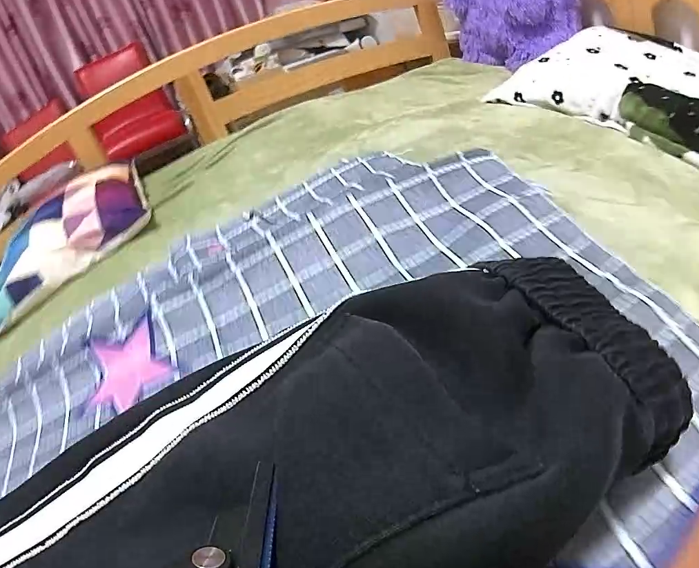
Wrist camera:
> What distance separates the point at x=314, y=34 from the point at x=240, y=229 (meters)? No need to be exact.
1.66 meters
> distance from camera to the point at x=444, y=165 (meters)? No need to be exact.
0.43 meters
> What's the camera's distance to the point at x=314, y=34 (meters)? No need to be exact.
1.75 meters
> Could you estimate how far the point at x=162, y=214 is from the camera (meters)? No need to be exact.
0.69 meters
> How far from the camera would you say the point at x=240, y=229 is (meters)? No need to be exact.
0.51 meters
> Please report the distance between the lens and the point at x=307, y=61. Report lengths in meters. No need to be exact.
1.78 meters
> When you look at this photo, can you tell me which of the two, the point at x=346, y=36 or the point at x=515, y=185, is positioned farther away from the camera that took it?
the point at x=346, y=36
> Measure the straight-line distance from the point at x=162, y=214 to the point at x=515, y=185. Report lengths in meters. No need to be exact.
0.56 meters
